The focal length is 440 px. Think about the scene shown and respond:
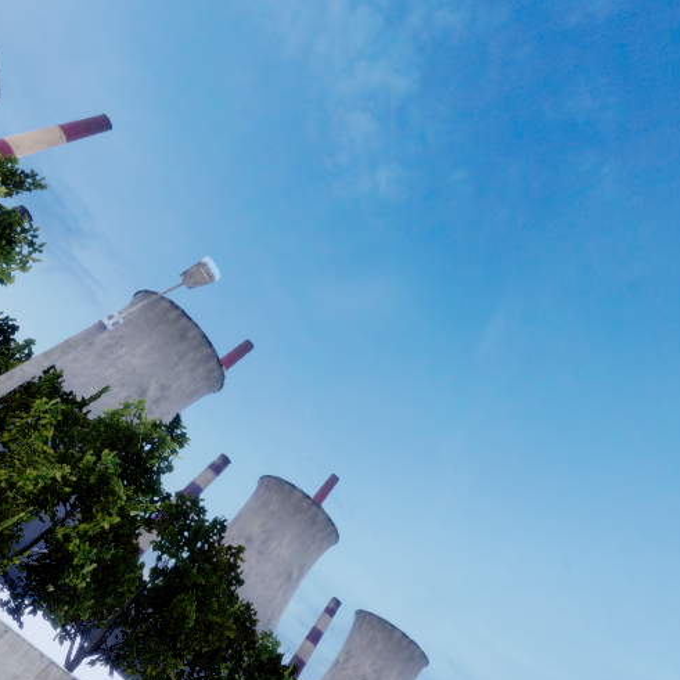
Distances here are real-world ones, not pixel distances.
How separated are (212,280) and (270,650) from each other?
65.2ft

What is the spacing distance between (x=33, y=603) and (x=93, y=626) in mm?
6507

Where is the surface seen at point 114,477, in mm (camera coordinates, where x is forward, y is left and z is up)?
(14009, 6955, -4309)

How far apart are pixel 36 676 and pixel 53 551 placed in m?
4.48

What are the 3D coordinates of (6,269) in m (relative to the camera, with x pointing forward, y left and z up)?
(13.75, 9.68, 1.99)

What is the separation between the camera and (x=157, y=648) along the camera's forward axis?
15.0 m

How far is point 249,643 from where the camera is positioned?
20.2m

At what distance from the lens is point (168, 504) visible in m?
17.1

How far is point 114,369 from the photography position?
246 ft

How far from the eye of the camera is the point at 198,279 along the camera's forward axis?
943 cm

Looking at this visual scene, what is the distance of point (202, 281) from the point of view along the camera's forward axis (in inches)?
372

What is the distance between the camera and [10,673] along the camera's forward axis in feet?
30.8

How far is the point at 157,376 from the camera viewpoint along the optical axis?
7909 cm

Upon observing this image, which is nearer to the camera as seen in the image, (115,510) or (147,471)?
(115,510)

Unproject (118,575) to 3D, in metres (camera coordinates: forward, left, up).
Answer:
(13.20, 6.53, -7.02)

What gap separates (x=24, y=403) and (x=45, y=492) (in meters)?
3.10

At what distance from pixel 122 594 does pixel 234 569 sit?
150 inches

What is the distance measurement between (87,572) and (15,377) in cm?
829

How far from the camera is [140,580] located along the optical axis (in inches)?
691
